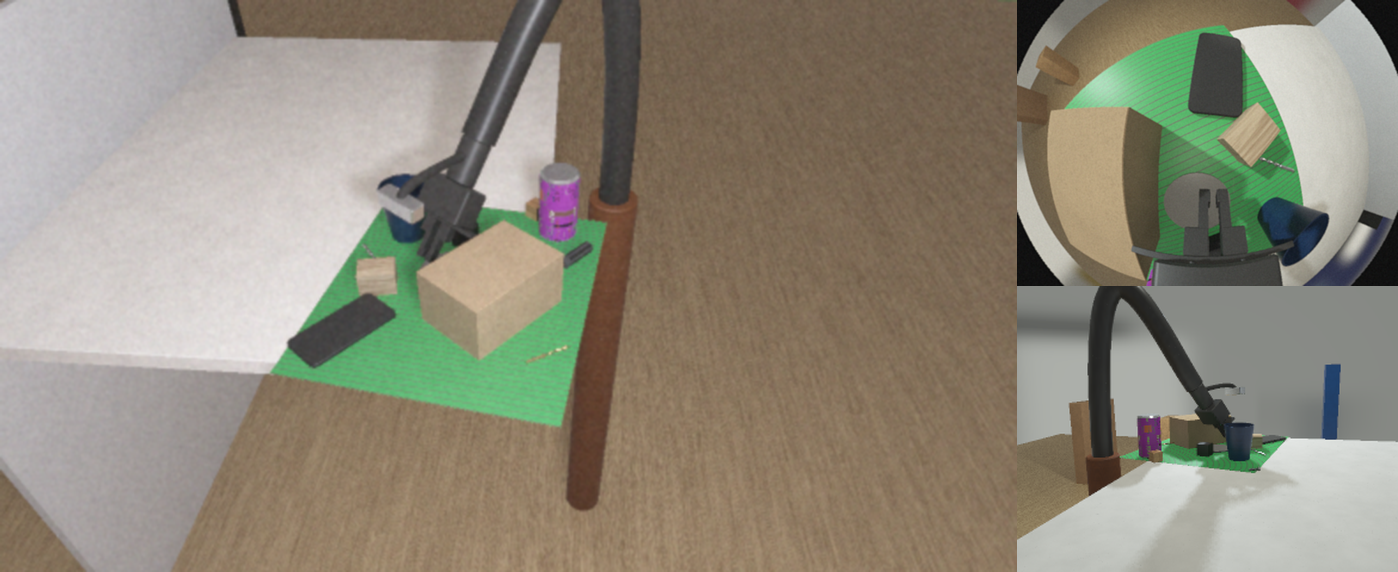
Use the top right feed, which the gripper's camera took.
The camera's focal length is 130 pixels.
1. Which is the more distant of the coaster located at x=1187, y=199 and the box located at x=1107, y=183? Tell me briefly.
The coaster.
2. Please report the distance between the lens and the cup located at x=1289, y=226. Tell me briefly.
About 0.097 m from the camera.
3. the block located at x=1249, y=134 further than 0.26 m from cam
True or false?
false
